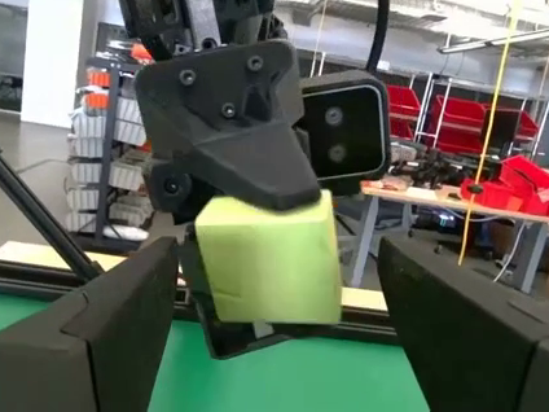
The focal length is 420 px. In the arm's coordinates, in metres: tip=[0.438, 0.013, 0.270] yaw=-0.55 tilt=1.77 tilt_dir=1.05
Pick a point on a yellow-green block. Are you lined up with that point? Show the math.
Yellow-green block: pixel (267, 249)
Where the gripper would land if lowered straight down: (276, 252)
Gap right in the picture ~ -0.003 m
Gap up in the picture ~ -0.012 m
Picture right, in the arm's axes = (cos(yaw), sin(yaw)) = (cos(-0.55), sin(-0.55)) = (0.853, -0.523)
Picture up, in the arm's axes = (-sin(yaw), cos(yaw)) = (0.523, 0.853)
Move = gap right * picture right + gap up * picture up = -0.003 * (0.853, -0.523) + (-0.012) * (0.523, 0.853) = (-0.009, -0.009) m
New position = tip + move = (0.438, 0.013) + (-0.009, -0.009) = (0.429, 0.004) m
Distance to move = sqrt((-0.009)**2 + (-0.009)**2) = 0.013 m
Lined up (within 0.02 m)? 0.013 < 0.02, so yes
